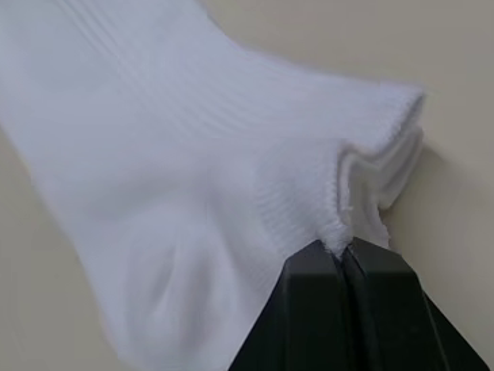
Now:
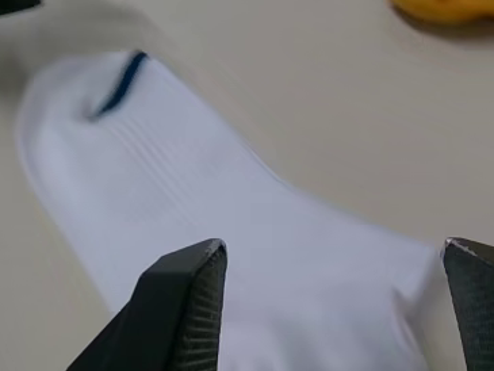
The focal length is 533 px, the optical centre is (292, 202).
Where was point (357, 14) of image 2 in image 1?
out of view
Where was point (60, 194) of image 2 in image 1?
out of view
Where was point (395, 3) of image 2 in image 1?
out of view
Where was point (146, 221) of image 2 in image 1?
[81, 89]
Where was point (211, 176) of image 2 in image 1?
[158, 36]
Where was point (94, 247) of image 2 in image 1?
[21, 121]
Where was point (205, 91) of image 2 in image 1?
out of view
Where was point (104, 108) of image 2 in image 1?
out of view
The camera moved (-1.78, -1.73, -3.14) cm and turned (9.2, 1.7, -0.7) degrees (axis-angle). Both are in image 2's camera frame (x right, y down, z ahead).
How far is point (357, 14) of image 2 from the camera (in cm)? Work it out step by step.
Same point in image 1: out of view, so can't triangulate
Estimated depth ≈ 27.4 cm
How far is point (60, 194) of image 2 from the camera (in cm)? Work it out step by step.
Same point in image 1: out of view, so can't triangulate
Estimated depth ≈ 22.8 cm
